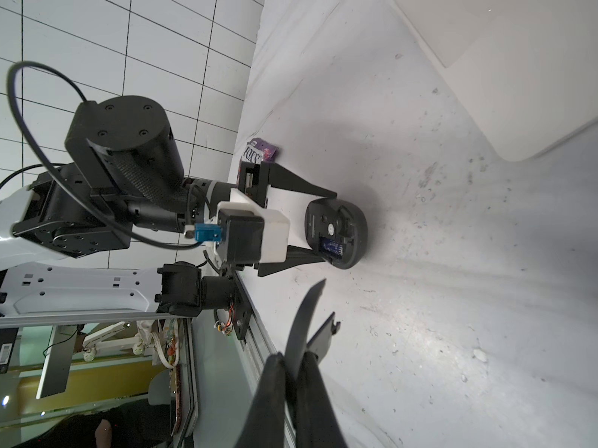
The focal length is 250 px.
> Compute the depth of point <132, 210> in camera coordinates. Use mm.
Estimated at 239 mm.
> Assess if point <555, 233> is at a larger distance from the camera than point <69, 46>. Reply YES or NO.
NO
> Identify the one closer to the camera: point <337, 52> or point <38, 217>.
I'd say point <38, 217>.
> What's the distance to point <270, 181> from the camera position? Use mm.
That's 233 mm.
